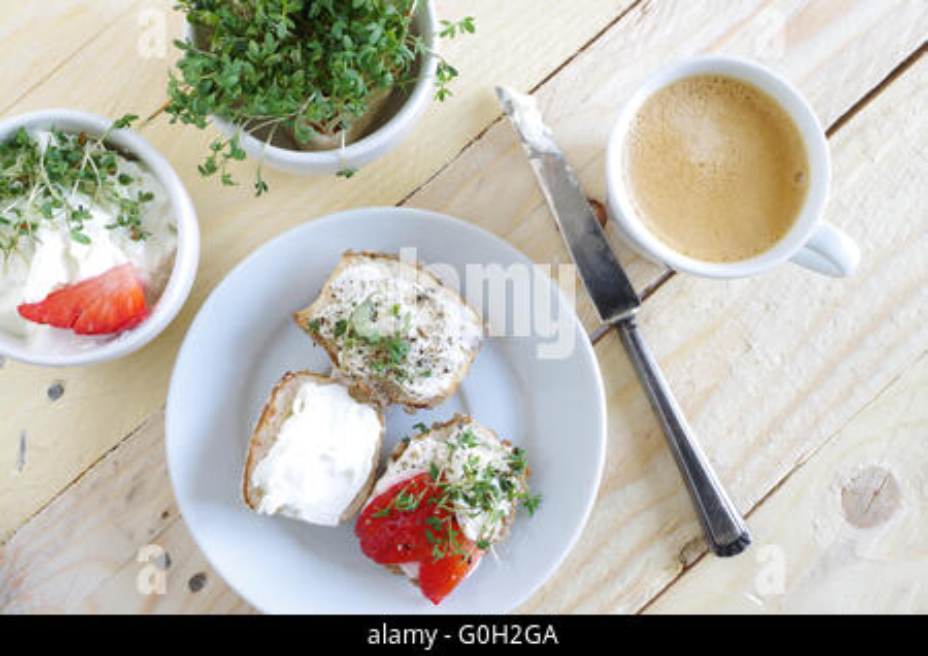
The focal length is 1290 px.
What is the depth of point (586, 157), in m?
0.57
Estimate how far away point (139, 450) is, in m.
0.56
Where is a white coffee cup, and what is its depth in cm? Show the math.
Location: (809, 221)
Endpoints: (621, 110), (858, 258)
Span in pixels = sqrt((858 - 621)^2 + (258 - 110)^2) = 279 px
True span ≈ 11.2 cm
Depth = focal length * true span / span in pixels = 1290 * 11.2 / 279 = 51.8 cm
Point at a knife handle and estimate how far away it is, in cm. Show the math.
Location: (687, 452)
Endpoints: (623, 320), (737, 553)
Span in pixels = sqrt((737 - 623)^2 + (553 - 320)^2) = 259 px
True span ≈ 11.2 cm
Depth = focal length * true span / span in pixels = 1290 * 11.2 / 259 = 55.8 cm
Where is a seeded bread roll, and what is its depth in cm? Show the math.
Location: (392, 331)
Endpoints: (322, 287), (467, 372)
Span in pixels = sqrt((467 - 322)^2 + (372 - 287)^2) = 168 px
True span ≈ 6.9 cm
Depth = focal length * true span / span in pixels = 1290 * 6.9 / 168 = 53.0 cm
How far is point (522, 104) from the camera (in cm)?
55.2
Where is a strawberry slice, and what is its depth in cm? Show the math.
Location: (417, 535)
Endpoints: (376, 498), (462, 578)
Span in pixels = sqrt((462 - 376)^2 + (578 - 498)^2) = 117 px
True span ≈ 4.8 cm
Depth = focal length * true span / span in pixels = 1290 * 4.8 / 117 = 52.9 cm
